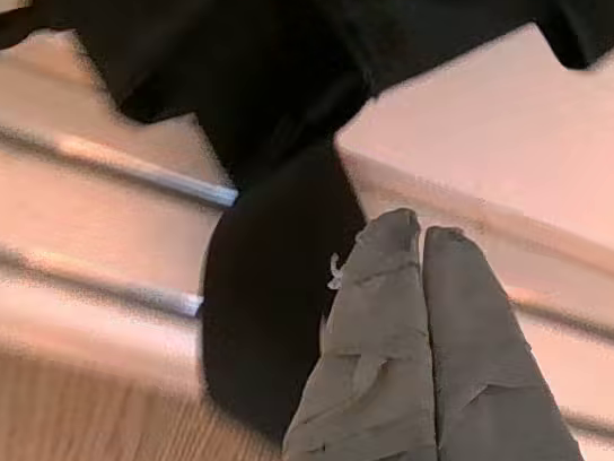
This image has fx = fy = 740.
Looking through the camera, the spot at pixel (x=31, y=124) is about 26.8 centimetres away.
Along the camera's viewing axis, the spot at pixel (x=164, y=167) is 27.7 centimetres out.
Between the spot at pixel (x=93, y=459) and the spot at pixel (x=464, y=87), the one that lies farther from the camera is the spot at pixel (x=93, y=459).
